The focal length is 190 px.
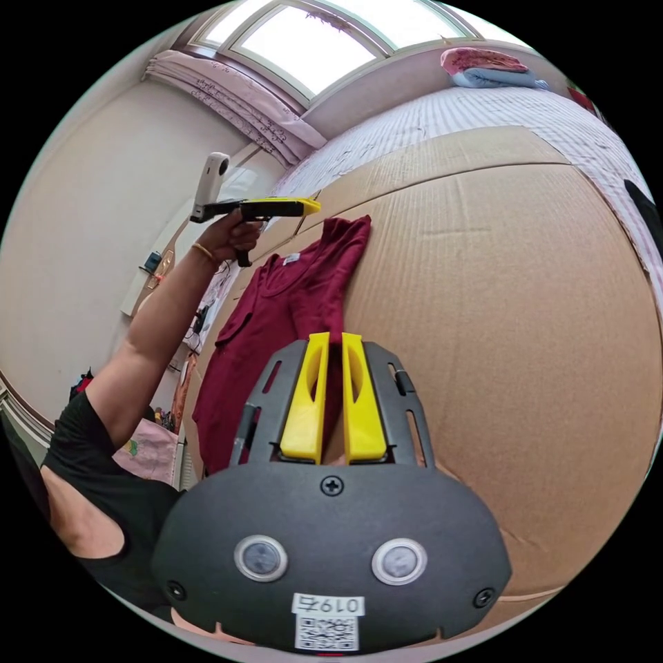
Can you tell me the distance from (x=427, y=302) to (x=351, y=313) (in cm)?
15.7

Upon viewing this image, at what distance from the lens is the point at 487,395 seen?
18.4 cm

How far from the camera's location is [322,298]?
45.1cm

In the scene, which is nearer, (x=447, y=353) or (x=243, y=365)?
(x=447, y=353)

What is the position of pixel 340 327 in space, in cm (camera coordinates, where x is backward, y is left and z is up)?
(-36.5, -1.5, 2.1)

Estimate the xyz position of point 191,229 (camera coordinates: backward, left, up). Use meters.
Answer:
(-2.015, 1.984, 1.533)

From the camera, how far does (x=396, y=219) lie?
425 millimetres

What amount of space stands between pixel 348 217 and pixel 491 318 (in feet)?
1.896

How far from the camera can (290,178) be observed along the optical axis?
2.280 m

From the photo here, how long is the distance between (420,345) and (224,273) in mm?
2332

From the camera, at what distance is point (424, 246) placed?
0.336 metres

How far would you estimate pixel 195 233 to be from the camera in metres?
2.057

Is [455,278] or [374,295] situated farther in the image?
[374,295]

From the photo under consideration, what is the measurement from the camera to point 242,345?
0.717 m

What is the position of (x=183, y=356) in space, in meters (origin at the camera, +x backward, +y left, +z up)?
(-2.412, 2.283, -0.268)

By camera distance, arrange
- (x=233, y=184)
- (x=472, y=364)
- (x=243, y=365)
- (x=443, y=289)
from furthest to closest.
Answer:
(x=233, y=184) > (x=243, y=365) > (x=443, y=289) > (x=472, y=364)

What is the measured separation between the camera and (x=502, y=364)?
0.183 metres

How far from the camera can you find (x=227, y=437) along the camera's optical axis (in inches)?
21.36

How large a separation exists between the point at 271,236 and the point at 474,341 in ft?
4.548

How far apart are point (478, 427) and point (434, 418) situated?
0.059m

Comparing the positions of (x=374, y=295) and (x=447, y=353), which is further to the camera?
(x=374, y=295)

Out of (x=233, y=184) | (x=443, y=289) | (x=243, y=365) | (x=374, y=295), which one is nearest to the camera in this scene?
(x=443, y=289)

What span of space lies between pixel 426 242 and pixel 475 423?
337mm
